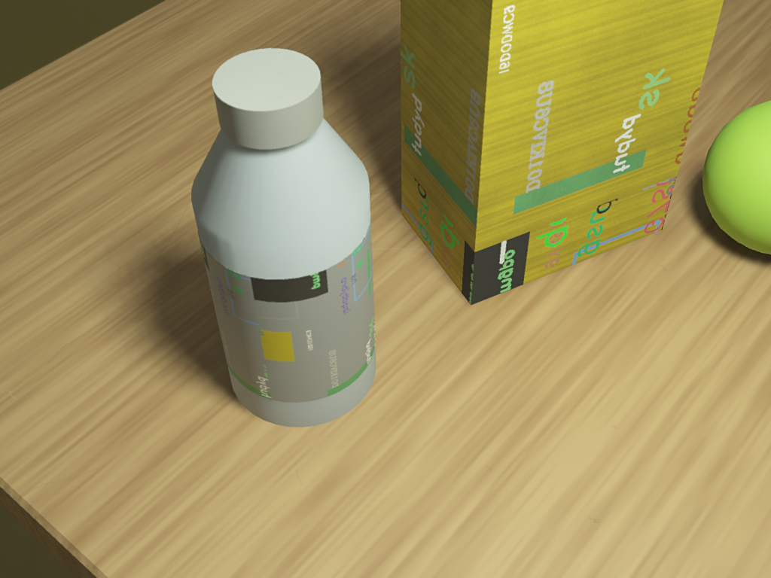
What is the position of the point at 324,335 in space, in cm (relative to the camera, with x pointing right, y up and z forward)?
(-2.0, -1.5, 30.9)

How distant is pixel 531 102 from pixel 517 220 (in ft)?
0.175

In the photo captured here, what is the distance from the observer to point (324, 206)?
27.8cm

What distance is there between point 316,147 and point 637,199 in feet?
0.534

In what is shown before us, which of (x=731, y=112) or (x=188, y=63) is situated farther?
(x=188, y=63)

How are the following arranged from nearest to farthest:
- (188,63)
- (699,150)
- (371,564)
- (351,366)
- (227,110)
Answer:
(227,110) < (371,564) < (351,366) < (699,150) < (188,63)

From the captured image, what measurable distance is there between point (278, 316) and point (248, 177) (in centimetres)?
4.9

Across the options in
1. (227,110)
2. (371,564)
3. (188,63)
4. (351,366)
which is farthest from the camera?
(188,63)

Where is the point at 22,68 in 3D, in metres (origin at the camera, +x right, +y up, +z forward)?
(-0.786, 0.479, 2.080)

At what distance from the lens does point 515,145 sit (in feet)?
1.078

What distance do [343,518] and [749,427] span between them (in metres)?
0.147

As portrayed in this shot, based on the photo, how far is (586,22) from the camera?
1.002 feet

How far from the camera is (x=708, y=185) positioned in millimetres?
384

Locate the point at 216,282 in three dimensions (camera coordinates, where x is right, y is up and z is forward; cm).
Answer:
(-5.3, 0.2, 30.2)

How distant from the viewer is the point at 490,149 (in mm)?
324

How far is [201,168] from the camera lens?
0.952ft

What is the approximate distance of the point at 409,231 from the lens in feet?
1.346

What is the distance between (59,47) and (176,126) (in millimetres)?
1841

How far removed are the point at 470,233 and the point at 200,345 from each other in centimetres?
11.2

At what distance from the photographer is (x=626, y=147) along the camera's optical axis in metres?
0.358

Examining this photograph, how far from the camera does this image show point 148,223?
1.366 feet

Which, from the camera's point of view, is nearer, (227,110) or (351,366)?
(227,110)

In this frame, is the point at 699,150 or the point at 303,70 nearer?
the point at 303,70
